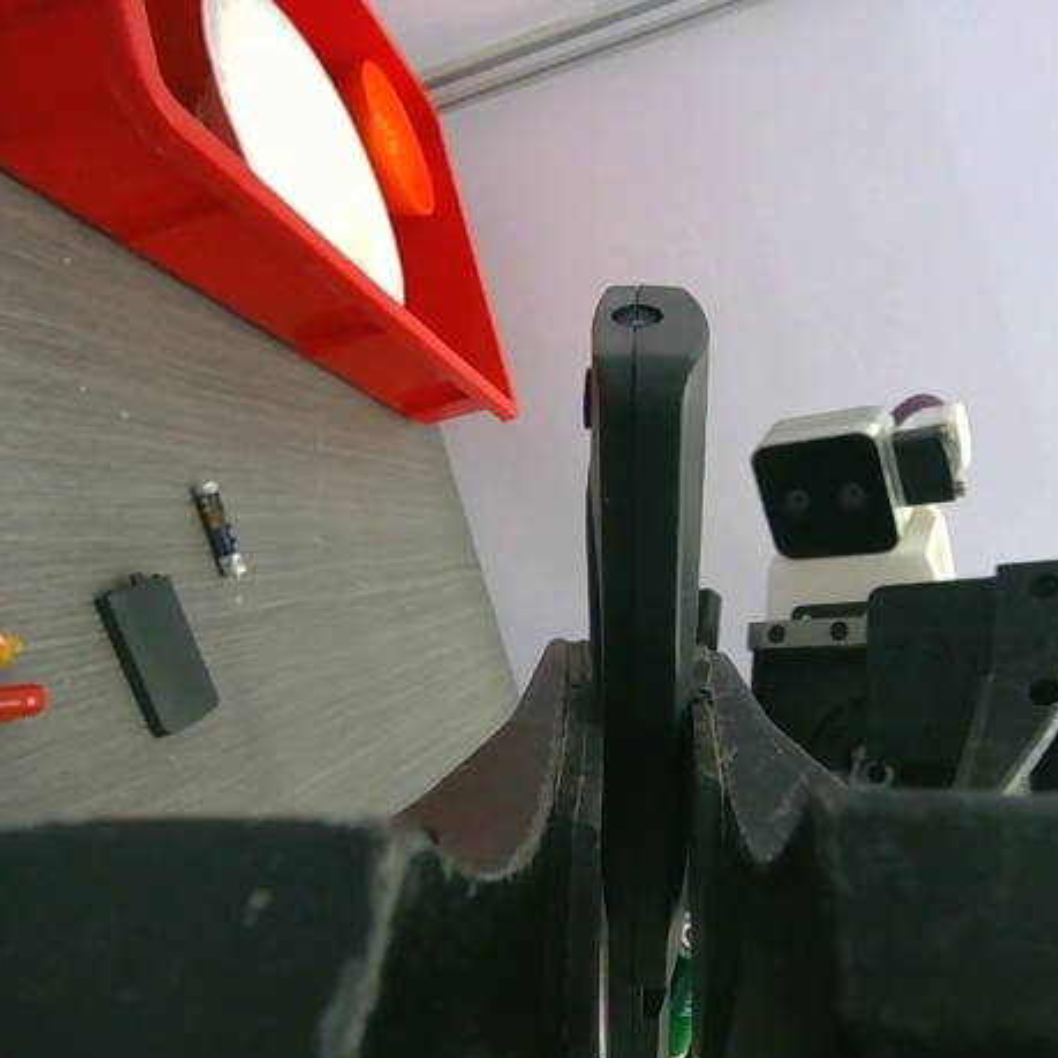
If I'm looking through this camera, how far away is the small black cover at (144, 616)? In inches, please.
Maybe 13.0 in.
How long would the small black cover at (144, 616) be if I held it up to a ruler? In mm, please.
About 57 mm, I think.
